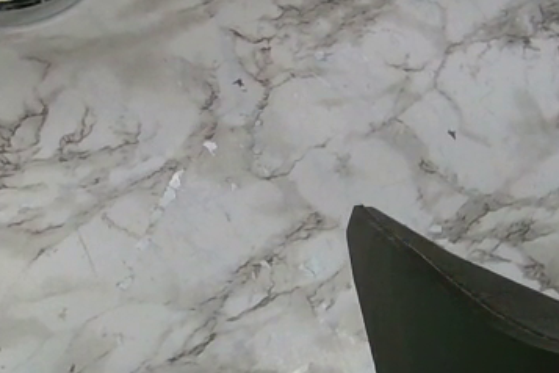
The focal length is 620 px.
To blur out the marble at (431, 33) for privacy, which half of the image can stay sharp, left or right?

left

If you had to nudge the marble out of the gripper's reach, which direction, right or left, in the camera frame would you nudge it?

right

